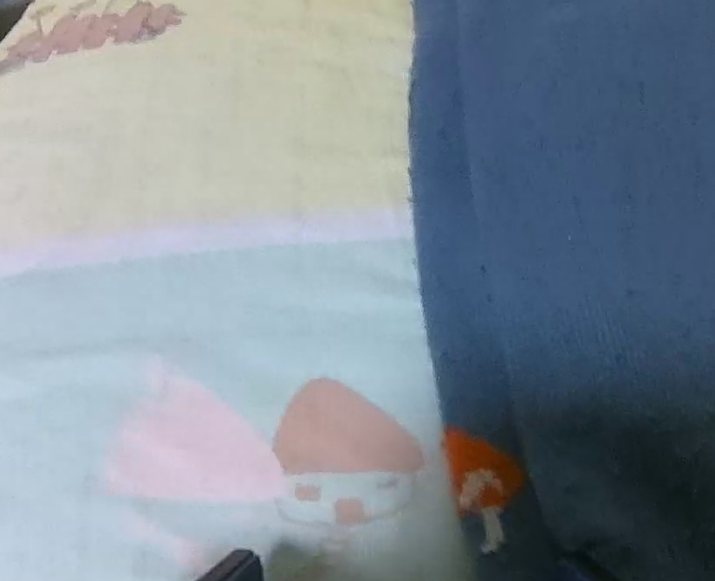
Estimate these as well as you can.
> What's the front-to-back distance from the spot at pixel column 429, row 497 to the spot at pixel column 135, row 101, relative to the camera?
approx. 12.5 cm
> What's the front-to-back distance from the spot at pixel column 233, row 579 to the spot at pixel column 667, row 347, relative to the camera?
approx. 5.6 cm
> What's the front-to-back distance from the spot at pixel column 536, row 282 to the spot at pixel column 61, row 300, relative to the camera?
approx. 3.2 cm
> What's the camera's distance to the spot at pixel column 674, row 300?
approx. 18.4 cm
> If you stretched a string from the spot at pixel column 233, row 579 straight to the spot at pixel column 429, row 497, how long would it be?
approx. 7.3 cm
